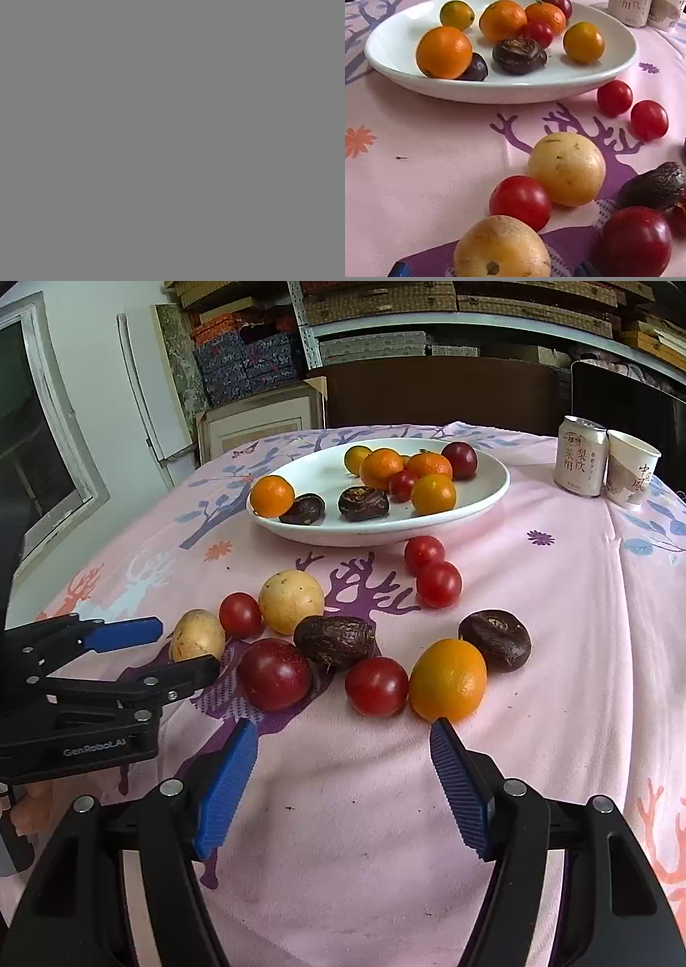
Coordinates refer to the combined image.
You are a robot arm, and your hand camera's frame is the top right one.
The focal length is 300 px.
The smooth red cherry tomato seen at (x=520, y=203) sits 13.3 centimetres from the camera.
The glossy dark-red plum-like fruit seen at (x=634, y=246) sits 11.3 centimetres from the camera.
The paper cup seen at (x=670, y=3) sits 38.1 centimetres from the camera.
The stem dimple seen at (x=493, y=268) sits 10.4 centimetres from the camera.
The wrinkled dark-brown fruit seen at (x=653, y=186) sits 13.6 centimetres from the camera.
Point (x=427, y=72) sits 18.0 centimetres from the camera.
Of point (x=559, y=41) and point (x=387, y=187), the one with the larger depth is point (x=559, y=41).
